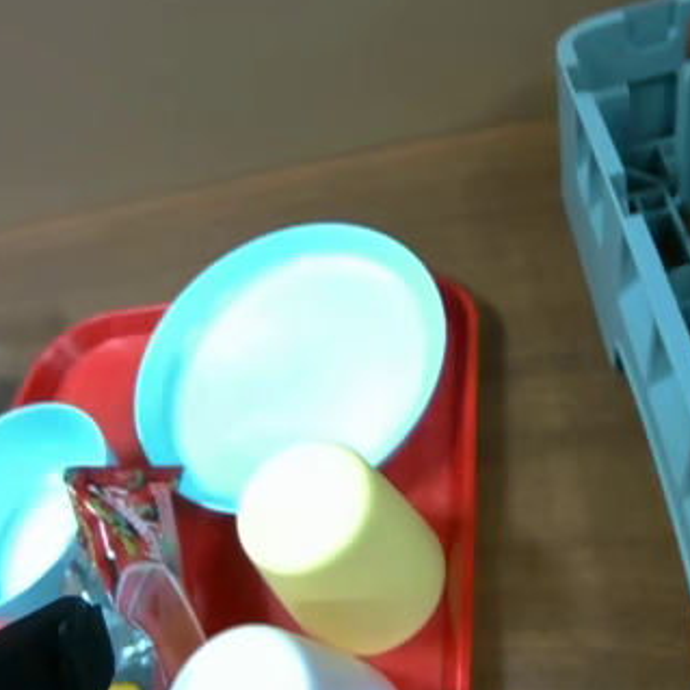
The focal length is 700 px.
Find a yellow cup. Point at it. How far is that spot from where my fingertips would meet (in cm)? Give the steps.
Where the fingertips would meet: at (431, 634), depth ≈ 9.5 cm
Yellow cup: at (340, 543), depth ≈ 25.2 cm
Ahead = object depth - fingertip depth = 25.2 - 9.5 = 15.7 cm
Right of the fingertips ≈ -3.3 cm
Down from the fingertips ≈ 2.5 cm
Distance = sqrt(ahead^2 + right^2 + down^2) = sqrt(15.7^2 + (-3.3)^2 + 2.5^2) = 16.2 cm
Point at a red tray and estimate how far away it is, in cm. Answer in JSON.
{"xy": [81, 375], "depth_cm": 46.2}
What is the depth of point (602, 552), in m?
0.32
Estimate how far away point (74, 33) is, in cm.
46.5
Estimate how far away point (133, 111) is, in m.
0.51
